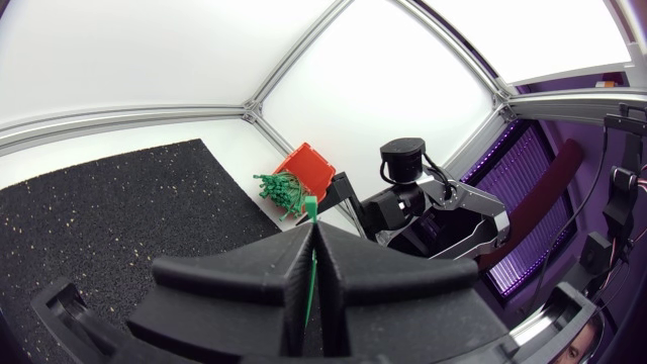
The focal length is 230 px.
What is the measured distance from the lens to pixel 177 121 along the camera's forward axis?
548mm

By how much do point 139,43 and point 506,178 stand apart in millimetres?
3264

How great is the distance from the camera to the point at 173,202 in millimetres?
364

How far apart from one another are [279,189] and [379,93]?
0.52 meters

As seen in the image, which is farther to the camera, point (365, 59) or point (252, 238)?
point (365, 59)

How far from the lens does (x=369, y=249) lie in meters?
0.06

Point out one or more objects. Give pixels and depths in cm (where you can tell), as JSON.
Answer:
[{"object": "red box", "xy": [308, 164], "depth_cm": 76.7}, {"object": "tie", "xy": [311, 208]}]

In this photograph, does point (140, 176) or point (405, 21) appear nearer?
point (140, 176)

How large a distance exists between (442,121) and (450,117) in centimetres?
3.7

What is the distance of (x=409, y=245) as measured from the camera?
52.34 inches

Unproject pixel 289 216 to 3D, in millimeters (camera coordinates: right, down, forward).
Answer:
(-67, 143, 620)

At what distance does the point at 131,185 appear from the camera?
1.019 feet

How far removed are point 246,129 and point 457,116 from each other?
790mm

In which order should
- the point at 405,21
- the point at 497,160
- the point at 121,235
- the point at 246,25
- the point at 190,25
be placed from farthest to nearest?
the point at 497,160 → the point at 405,21 → the point at 246,25 → the point at 190,25 → the point at 121,235

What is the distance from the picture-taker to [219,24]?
0.46 m

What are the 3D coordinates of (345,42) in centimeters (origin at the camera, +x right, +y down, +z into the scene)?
(11.7, -45.7, 76.9)

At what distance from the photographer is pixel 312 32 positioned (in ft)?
2.51

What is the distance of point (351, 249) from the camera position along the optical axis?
6.3 centimetres
